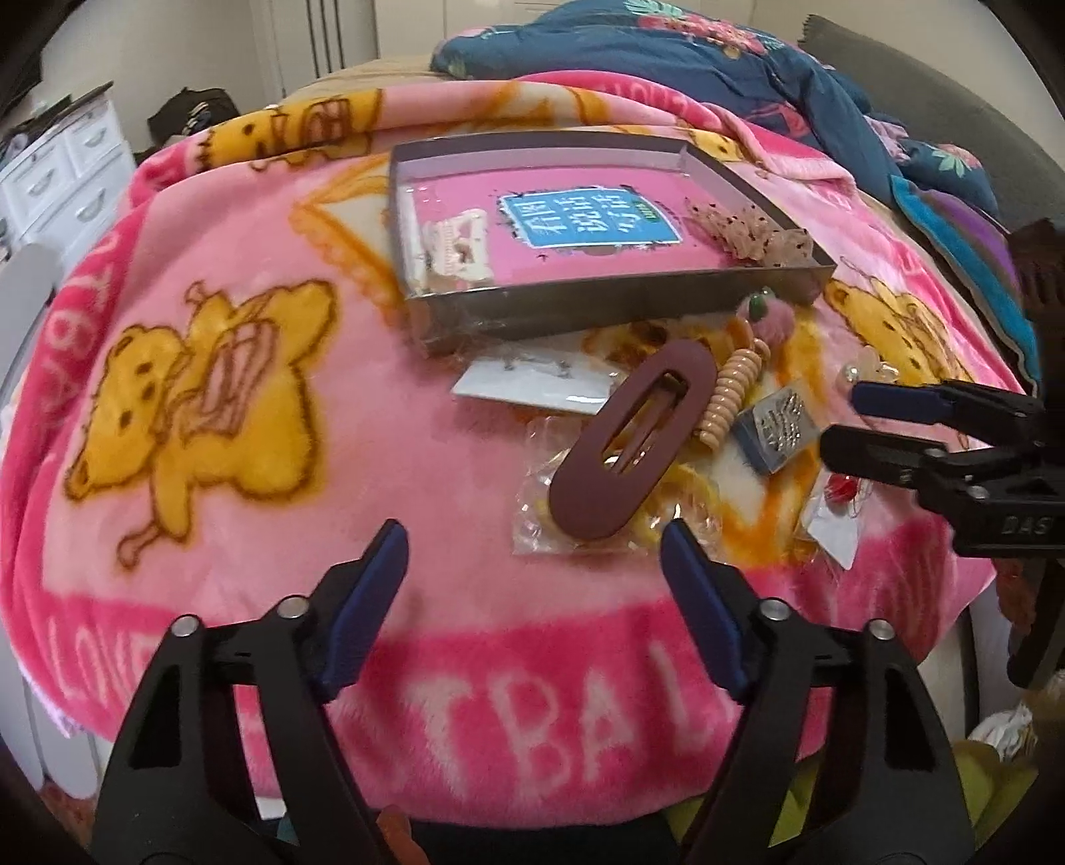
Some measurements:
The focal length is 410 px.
- grip width for the maroon oval hair clip at (597, 494): 33 mm
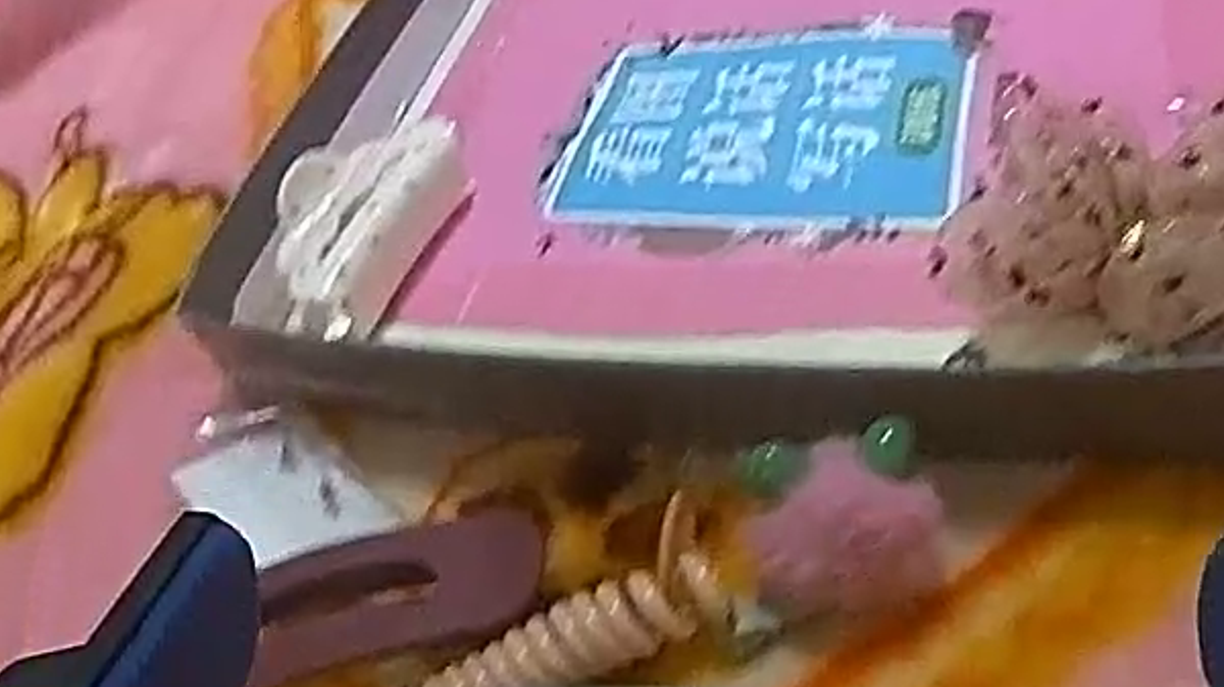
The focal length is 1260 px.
- grip width for the pink pompom at (845, 547): 41 mm
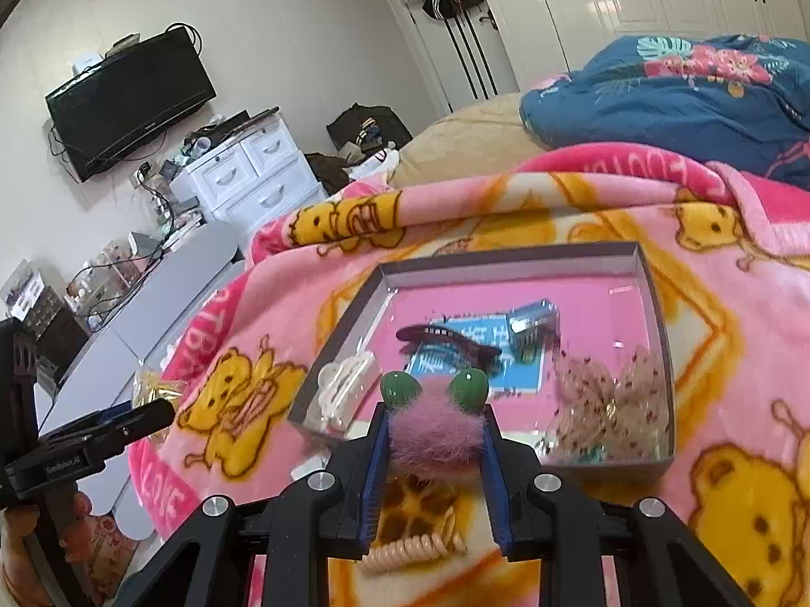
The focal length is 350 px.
- grip width for the pink fluffy hair ornament at (434, 420): 31 mm
